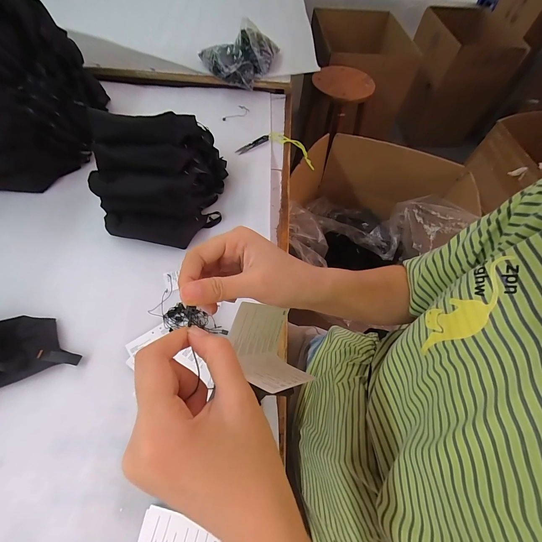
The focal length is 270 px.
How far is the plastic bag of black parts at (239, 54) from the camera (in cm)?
74.0
